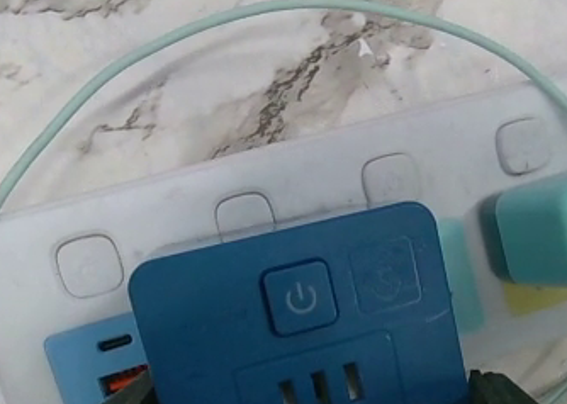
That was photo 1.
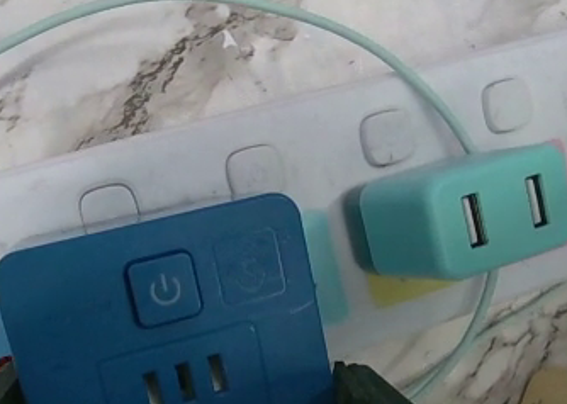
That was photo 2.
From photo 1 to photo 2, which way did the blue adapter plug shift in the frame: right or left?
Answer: left
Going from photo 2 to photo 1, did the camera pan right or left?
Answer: left
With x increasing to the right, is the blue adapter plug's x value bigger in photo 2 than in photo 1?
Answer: no
